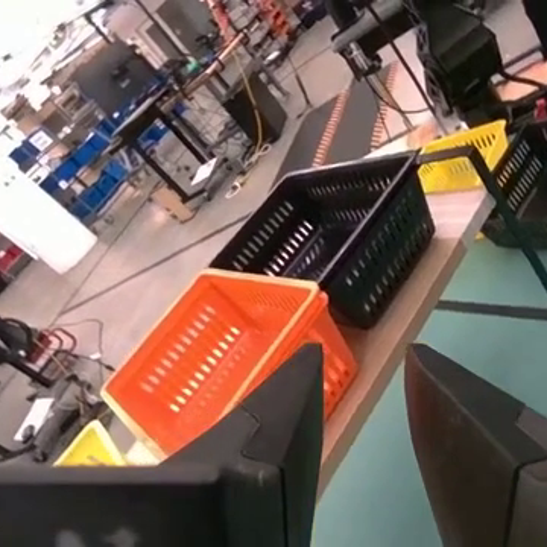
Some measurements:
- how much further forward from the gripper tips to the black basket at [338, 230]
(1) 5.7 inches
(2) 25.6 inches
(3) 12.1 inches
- 3
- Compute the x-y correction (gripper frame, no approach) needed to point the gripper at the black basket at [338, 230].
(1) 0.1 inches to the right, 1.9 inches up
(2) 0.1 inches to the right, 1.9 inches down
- 2
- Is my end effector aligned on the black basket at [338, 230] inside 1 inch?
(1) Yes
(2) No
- 2
